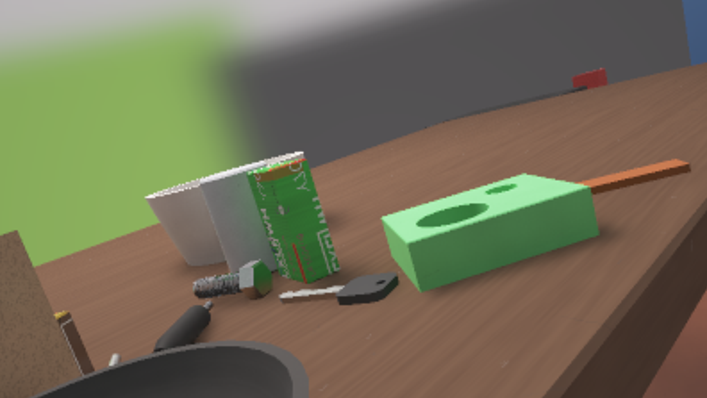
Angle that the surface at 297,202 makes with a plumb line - 0 deg
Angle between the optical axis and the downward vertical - 82 deg
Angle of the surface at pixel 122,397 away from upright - 36 deg
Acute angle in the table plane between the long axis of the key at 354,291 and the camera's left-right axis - 27 deg
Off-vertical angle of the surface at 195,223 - 12 deg
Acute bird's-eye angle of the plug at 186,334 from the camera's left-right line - 85 deg
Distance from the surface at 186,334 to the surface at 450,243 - 4 inches
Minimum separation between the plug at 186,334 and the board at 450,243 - 3 inches
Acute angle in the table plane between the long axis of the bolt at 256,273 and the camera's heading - 65 deg
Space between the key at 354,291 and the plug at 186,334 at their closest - 1 inch
